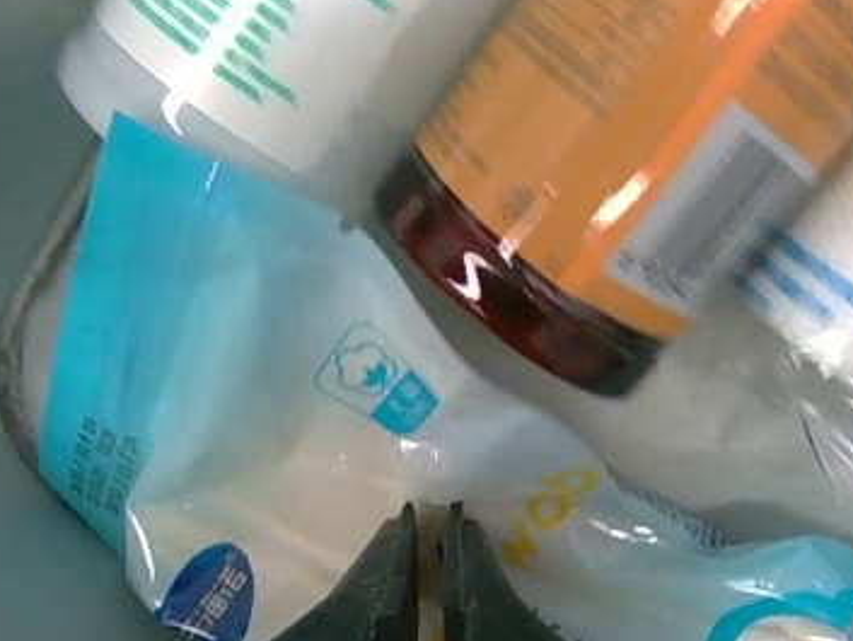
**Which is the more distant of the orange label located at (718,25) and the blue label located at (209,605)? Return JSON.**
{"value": "blue label"}

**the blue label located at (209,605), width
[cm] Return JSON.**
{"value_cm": 1.3}

